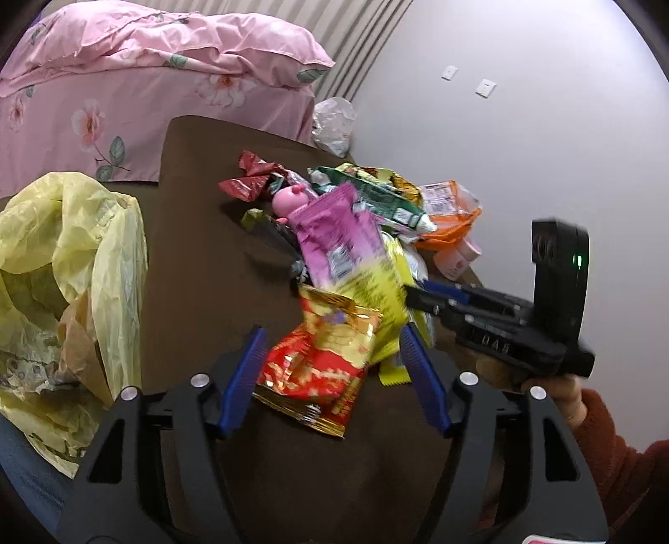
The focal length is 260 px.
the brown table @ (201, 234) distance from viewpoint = 0.185 metres
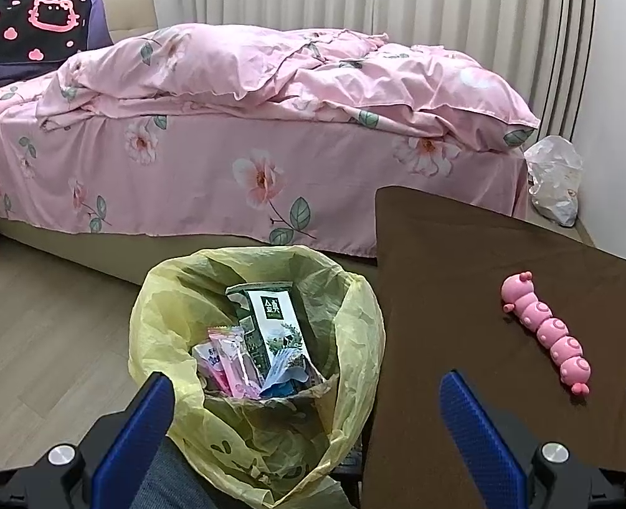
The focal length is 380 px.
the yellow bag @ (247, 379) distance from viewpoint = 0.336 metres
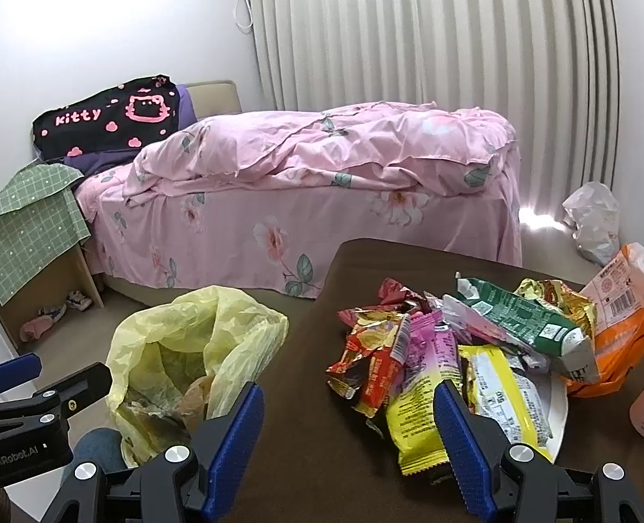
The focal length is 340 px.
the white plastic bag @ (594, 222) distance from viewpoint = 1.322 metres
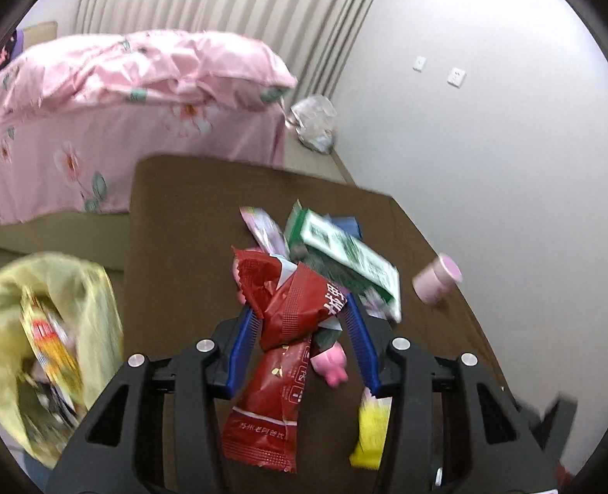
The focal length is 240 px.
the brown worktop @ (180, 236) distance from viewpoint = 0.228 metres
